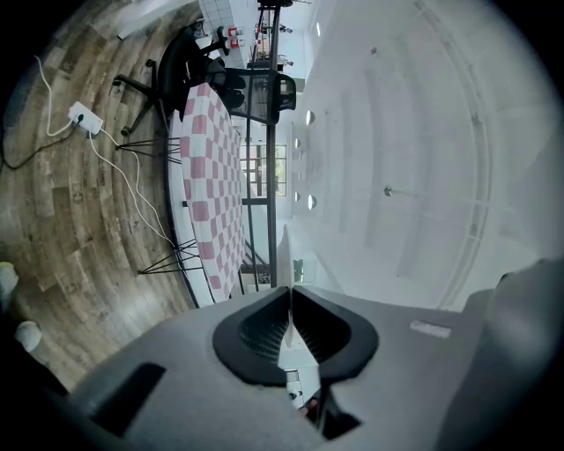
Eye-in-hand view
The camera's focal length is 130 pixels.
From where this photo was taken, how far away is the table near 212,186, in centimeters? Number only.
59.2
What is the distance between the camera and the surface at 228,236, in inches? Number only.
32.5
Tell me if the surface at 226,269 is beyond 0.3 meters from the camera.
Yes.
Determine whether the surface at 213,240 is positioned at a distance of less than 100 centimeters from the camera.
Yes.
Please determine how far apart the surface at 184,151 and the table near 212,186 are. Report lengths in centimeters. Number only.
20.4
